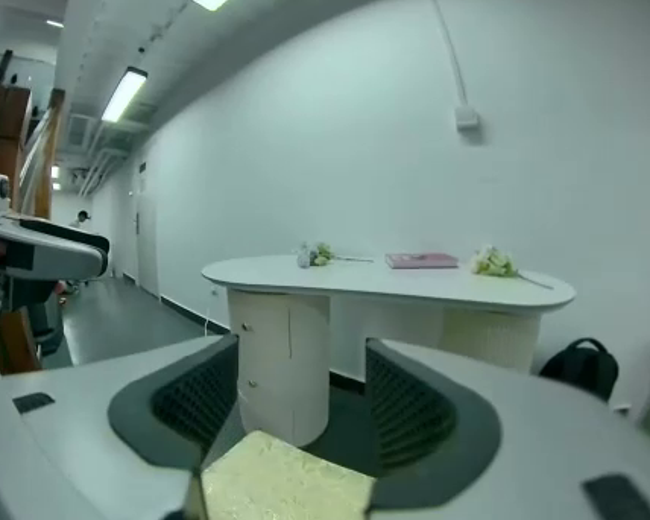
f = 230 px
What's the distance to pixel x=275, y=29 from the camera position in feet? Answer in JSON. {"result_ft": 3.6}
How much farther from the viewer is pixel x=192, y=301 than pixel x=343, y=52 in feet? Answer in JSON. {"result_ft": 3.4}
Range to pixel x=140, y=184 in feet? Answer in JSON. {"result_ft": 8.2}
